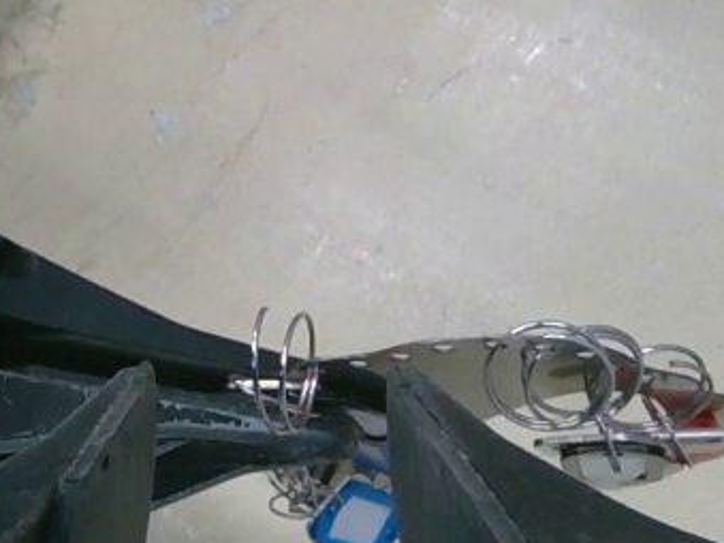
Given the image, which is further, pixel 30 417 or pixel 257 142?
pixel 257 142

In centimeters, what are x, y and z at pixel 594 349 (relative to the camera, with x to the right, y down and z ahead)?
(4.8, 1.6, 20.0)

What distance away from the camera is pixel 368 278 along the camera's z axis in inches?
17.51

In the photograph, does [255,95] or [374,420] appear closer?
[374,420]

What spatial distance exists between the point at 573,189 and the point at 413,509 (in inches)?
12.74

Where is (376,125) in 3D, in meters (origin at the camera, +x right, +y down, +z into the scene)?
(0.006, -0.073, 0.461)

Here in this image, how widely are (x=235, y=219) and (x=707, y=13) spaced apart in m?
0.243

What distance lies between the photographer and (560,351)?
200 millimetres

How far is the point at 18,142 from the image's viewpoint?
21.26 inches

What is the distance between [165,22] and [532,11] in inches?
8.30

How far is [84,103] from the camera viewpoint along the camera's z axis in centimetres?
52.9

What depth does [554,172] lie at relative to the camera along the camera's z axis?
0.426 metres

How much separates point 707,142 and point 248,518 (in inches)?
10.45

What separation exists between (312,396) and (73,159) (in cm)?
37.2

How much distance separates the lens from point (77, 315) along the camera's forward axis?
18.5 cm

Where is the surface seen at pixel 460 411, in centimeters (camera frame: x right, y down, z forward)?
(1.2, 1.8, 12.2)

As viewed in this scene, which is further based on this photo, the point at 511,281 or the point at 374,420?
the point at 511,281

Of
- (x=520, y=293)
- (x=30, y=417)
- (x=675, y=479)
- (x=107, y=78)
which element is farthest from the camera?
(x=107, y=78)

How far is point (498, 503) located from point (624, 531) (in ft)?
0.039

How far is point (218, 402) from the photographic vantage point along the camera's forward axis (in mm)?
192

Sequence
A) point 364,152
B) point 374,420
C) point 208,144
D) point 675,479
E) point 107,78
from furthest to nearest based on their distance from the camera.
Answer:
1. point 107,78
2. point 208,144
3. point 364,152
4. point 675,479
5. point 374,420

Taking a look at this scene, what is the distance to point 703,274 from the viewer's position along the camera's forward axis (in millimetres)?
395

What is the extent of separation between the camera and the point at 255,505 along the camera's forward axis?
44.0 cm
